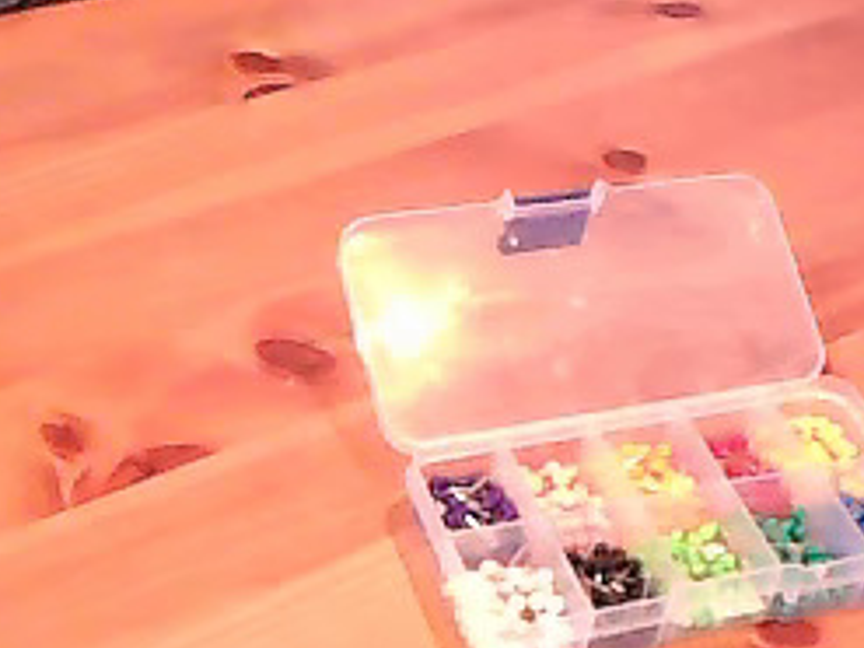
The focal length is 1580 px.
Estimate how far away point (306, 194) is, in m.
0.492
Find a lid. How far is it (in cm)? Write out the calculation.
Position in the image: (522, 313)
Edge pixels: (357, 345), (795, 268)
Size in pixels = sqrt((795 - 357)^2 + (345 - 268)^2) = 445 px
Physical size ≈ 13.1 cm
Distance = focal length * physical size / size in pixels = 1580 * 13.1 / 445 = 46.5 cm
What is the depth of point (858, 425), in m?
0.425
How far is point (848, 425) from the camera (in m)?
0.428
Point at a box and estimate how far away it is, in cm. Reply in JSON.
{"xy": [592, 359], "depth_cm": 45.2}
